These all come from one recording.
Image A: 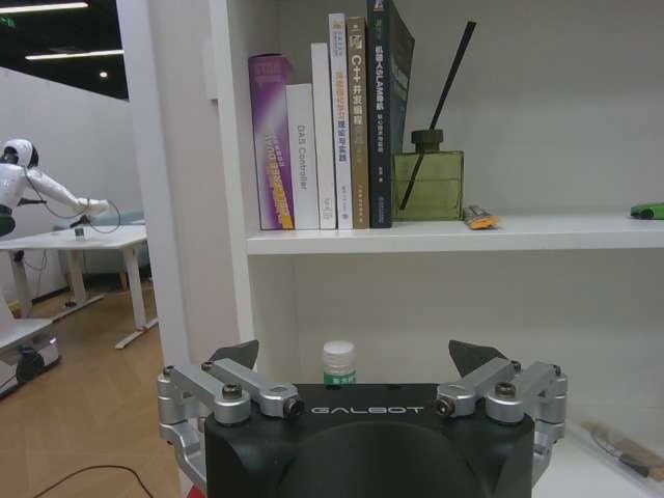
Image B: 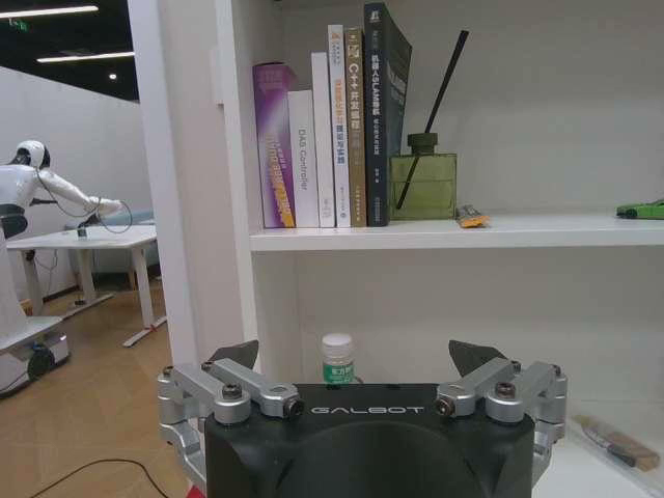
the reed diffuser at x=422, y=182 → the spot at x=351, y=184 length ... 0.111 m
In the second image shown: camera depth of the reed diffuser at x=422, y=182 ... 0.554 m
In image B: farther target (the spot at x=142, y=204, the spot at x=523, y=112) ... The spot at x=142, y=204
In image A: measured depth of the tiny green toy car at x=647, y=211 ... 0.469 m
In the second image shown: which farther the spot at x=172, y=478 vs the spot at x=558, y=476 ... The spot at x=172, y=478
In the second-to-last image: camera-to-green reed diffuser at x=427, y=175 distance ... 0.526 m
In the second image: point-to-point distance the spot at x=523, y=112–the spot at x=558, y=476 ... 0.532 m
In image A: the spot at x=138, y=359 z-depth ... 2.620 m
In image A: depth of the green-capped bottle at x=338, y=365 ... 0.493 m
